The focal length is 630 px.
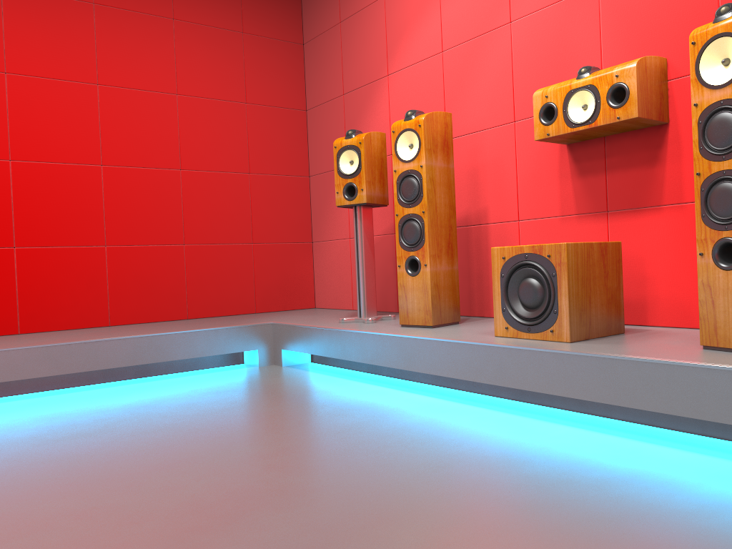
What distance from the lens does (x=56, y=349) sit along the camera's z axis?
9.95 feet

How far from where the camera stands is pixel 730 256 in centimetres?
195

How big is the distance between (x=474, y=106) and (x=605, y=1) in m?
0.85

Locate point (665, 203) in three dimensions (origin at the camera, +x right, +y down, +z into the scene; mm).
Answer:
(1223, -291, 2592)

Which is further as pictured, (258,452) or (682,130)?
(682,130)

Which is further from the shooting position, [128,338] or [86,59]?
[86,59]

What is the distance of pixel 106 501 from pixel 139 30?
3382mm

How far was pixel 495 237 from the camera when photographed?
3.34 m

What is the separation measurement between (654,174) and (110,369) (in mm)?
2812

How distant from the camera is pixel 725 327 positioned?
1922 millimetres

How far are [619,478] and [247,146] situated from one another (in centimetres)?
358

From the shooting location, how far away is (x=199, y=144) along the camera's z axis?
14.1ft

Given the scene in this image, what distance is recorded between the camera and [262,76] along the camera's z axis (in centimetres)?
459

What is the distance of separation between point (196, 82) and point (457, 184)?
78.3 inches

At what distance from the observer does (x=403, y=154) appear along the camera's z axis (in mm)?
3066

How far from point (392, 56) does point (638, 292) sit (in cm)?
215

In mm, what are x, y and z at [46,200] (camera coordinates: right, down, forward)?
(-1885, -437, 3744)

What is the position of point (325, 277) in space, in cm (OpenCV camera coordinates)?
(-30, 2, 469)

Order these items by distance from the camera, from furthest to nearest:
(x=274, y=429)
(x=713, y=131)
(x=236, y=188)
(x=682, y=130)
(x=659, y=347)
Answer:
(x=236, y=188) > (x=682, y=130) > (x=274, y=429) > (x=659, y=347) > (x=713, y=131)

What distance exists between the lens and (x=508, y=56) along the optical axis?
3214 millimetres

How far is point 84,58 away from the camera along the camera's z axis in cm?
388

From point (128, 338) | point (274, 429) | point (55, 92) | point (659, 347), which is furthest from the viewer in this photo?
point (55, 92)

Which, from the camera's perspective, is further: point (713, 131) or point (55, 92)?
point (55, 92)
